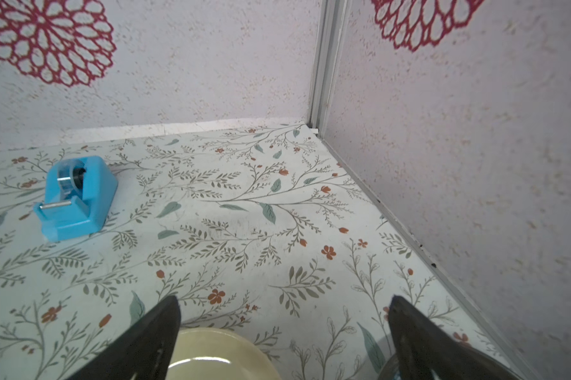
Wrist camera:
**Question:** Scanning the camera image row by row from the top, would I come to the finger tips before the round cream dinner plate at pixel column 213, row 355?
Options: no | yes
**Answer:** yes

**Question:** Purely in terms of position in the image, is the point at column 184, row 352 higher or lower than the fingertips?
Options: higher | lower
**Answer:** lower

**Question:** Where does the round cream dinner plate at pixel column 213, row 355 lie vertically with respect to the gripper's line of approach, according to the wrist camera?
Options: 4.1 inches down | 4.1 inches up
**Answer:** 4.1 inches down

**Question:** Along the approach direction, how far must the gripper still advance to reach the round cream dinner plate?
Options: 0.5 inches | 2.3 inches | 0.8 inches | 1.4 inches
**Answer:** 1.4 inches

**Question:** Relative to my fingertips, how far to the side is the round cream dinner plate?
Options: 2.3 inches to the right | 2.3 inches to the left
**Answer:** 2.3 inches to the left

